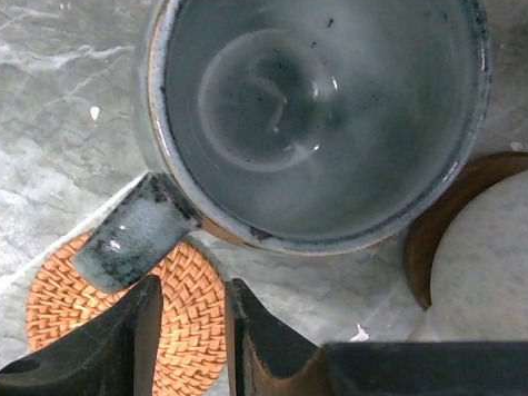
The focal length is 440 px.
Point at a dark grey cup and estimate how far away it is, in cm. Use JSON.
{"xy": [314, 99], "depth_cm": 17.6}
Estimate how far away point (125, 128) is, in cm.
18.8
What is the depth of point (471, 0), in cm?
9.6
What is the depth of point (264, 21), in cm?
15.8
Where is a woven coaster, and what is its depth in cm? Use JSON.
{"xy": [63, 302], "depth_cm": 20.1}
